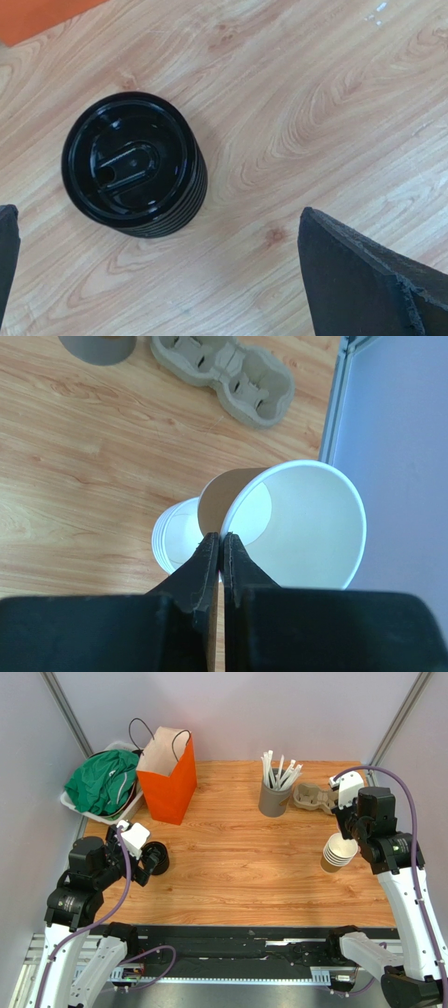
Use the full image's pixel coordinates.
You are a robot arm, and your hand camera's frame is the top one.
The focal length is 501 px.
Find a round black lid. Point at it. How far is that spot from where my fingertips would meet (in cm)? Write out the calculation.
Where the fingertips would meet: pixel (157, 223), depth ≈ 14.9 cm
Round black lid: pixel (132, 162), depth ≈ 33.9 cm
Ahead = object depth - fingertip depth = 33.9 - 14.9 = 19.0 cm
Right of the fingertips ≈ -1.8 cm
Down from the fingertips ≈ -1.7 cm
Straight-line distance = sqrt(ahead^2 + right^2 + down^2) = sqrt(19.0^2 + (-1.8)^2 + (-1.7)^2) = 19.2 cm
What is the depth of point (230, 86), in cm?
40.9
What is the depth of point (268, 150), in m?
0.391
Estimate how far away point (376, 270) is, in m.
0.095
